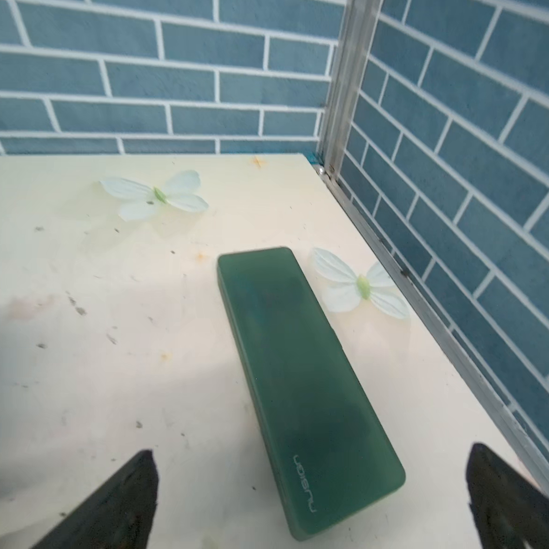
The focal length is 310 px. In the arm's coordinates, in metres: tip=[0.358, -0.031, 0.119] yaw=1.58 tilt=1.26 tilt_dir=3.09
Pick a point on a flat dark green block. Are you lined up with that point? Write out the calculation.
Flat dark green block: at (302, 377)
Where the gripper would land if lowered straight down: (269, 531)
Gap right in the picture: about 0.016 m
Gap up in the picture: about 0.076 m
Picture right, in the arm's axes = (cos(yaw), sin(yaw)) = (cos(1.58), sin(1.58)) = (-0.009, 1.000)
Picture up, in the arm's axes = (-sin(yaw), cos(yaw)) = (-1.000, -0.009)
Move = gap right * picture right + gap up * picture up = 0.016 * (-0.009, 1.000) + 0.076 * (-1.000, -0.009) = (-0.076, 0.015) m
Goal = tip + move = (0.358, -0.031) + (-0.076, 0.015) = (0.282, -0.016) m
Distance to move = sqrt((-0.076)^2 + 0.015^2) = 0.077 m
Lined up (within 0.02 m)? 0.077 >= 0.02, so no
